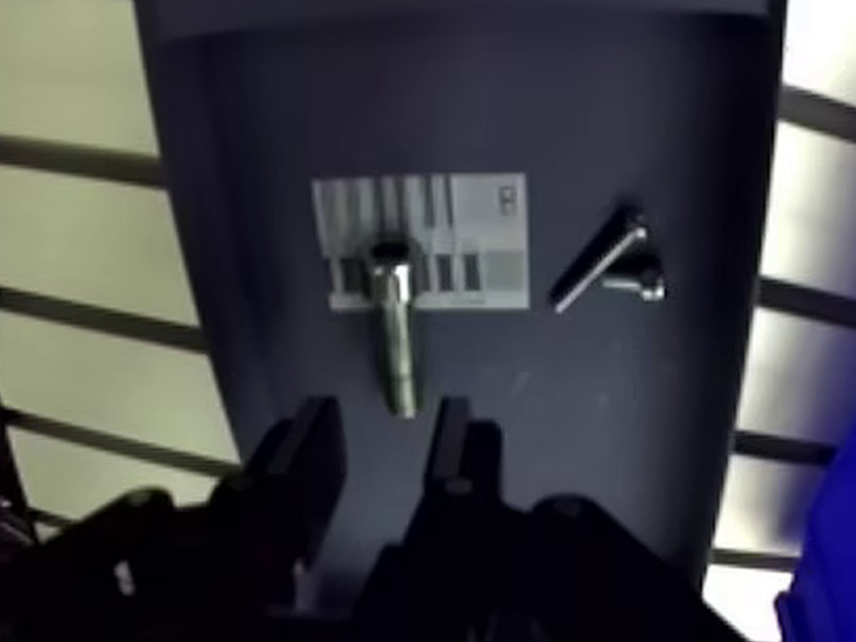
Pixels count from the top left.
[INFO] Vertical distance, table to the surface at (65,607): 0.115 m
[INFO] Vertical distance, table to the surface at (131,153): 0.000 m
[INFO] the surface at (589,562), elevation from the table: 0.100 m
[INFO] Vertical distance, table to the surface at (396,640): 0.122 m
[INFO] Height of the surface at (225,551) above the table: 0.105 m
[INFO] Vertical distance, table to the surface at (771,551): 0.000 m
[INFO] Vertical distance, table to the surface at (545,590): 0.101 m
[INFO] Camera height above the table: 0.178 m
